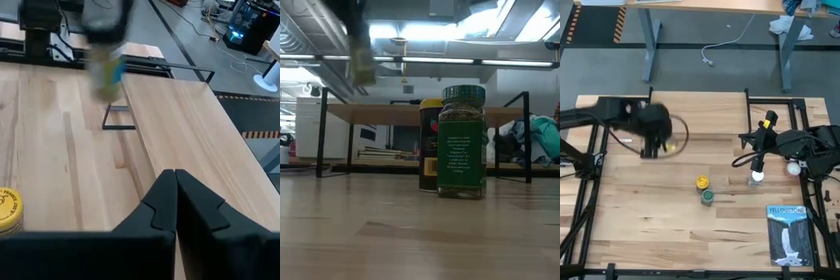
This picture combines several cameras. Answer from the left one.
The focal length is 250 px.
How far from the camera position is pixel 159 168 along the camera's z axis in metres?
0.346

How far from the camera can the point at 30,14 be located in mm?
544

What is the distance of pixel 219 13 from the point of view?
377.2cm

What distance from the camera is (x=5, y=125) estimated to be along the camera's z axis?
0.502 metres

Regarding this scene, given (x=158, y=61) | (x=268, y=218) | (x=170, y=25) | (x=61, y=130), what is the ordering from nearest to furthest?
(x=268, y=218) < (x=61, y=130) < (x=158, y=61) < (x=170, y=25)

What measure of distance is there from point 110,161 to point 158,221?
46.3 centimetres

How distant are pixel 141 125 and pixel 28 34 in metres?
0.400

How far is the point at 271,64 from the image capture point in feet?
10.888

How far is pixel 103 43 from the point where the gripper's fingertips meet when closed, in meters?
0.247

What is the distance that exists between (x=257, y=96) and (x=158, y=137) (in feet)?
8.646

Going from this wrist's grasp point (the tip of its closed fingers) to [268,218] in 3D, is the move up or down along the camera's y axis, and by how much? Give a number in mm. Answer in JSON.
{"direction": "down", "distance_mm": 92}

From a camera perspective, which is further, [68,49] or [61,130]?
[68,49]

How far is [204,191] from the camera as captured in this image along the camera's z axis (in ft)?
0.261

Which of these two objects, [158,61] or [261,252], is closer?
[261,252]

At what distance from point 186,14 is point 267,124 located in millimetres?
2213

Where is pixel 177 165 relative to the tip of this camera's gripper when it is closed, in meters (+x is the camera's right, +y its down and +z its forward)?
(0.039, 0.018, 0.250)

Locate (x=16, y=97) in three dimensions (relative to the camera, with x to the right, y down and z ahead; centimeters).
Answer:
(-26.9, -9.2, 55.9)

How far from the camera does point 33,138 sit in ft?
1.643

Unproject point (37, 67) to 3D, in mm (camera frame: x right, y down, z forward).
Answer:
(-257, -182, 645)

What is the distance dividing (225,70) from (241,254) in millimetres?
3069

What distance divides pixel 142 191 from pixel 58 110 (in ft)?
0.854

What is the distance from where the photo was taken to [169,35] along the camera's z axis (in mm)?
2978

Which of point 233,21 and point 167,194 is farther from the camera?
point 233,21

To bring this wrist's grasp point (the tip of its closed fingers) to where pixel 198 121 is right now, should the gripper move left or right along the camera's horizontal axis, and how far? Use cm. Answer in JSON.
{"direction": "right", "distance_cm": 8.8}

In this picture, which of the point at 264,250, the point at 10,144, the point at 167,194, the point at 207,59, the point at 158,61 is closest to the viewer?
the point at 264,250

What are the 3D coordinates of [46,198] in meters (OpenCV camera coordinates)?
(-0.156, 0.098, 0.429)

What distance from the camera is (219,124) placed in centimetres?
45.4
